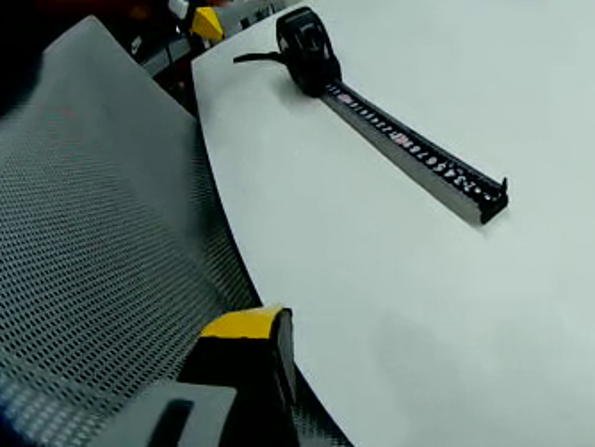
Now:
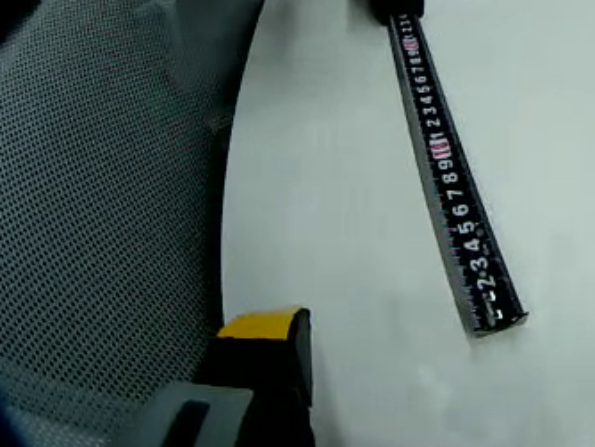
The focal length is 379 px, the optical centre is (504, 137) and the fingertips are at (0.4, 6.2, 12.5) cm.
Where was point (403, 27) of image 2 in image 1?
[333, 91]
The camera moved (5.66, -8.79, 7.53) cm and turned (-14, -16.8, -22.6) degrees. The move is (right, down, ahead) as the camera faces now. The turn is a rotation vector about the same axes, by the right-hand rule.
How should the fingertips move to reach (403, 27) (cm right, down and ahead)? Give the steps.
Match in image 1: (333, 91)
Lens distortion: too large to triangulate
Depth ≈ 27.6 cm
Right of the camera ≈ -7.8 cm
Down from the camera ≈ -8.5 cm
Offset = (right, down, depth) - fingertips = (-7.8, -8.5, 27.6) - (0.4, 6.2, 12.5) = (-8.2, -14.7, 15.1) cm
Between the fingers? no
